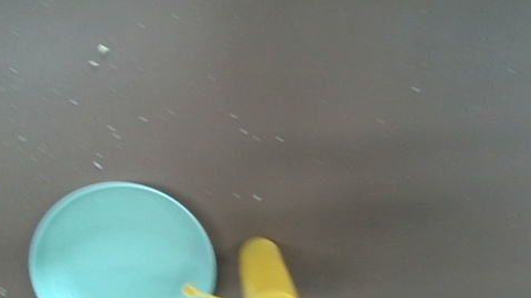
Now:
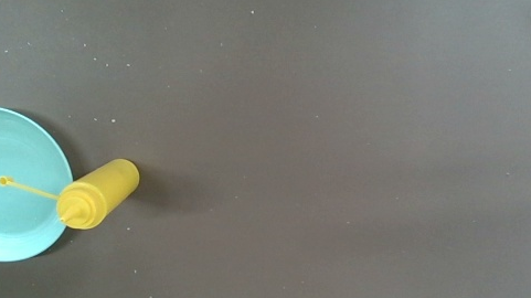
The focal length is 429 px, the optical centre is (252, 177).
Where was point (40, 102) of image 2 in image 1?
[176, 175]
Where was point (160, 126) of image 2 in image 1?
[307, 203]
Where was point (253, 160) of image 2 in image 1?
[399, 239]
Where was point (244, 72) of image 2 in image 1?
[400, 149]
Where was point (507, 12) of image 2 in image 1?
out of view
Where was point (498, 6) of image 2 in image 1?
out of view
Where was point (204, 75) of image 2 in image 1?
[359, 151]
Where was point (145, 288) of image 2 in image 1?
out of view
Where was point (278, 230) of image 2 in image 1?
out of view
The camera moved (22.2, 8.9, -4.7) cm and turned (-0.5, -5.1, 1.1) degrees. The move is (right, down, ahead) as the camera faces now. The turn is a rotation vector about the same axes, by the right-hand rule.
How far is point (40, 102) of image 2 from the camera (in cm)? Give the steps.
Same point in image 1: (176, 175)
Lens distortion: small
Corrected for the turn = (176, 175) rotated by (0.5, 5.1, -1.1) degrees = (215, 172)
Shift in x = 215 - 40 = 175 px
Pixels from centre = 215 - 252 = -37 px
Depth = (focal length * move right - pixels from centre * move ahead) / shift = (429 * 22.2 - (-37) * (-4.7)) / 175 = (9523.8 - 173.9) / 175 = 9349.9 / 175 = 53.4 cm
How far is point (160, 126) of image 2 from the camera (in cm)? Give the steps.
Same point in image 1: (307, 203)
Lens distortion: small
Corrected for the turn = (307, 203) rotated by (0.5, 5.1, -1.1) degrees = (347, 198)
Shift in x = 347 - 160 = 187 px
Pixels from centre = 347 - 252 = 95 px
Depth = (focal length * move right - pixels from centre * move ahead) / shift = (429 * 22.2 - 95 * (-4.7)) / 187 = (9523.8 - (-446.5)) / 187 = 9970.3 / 187 = 53.3 cm
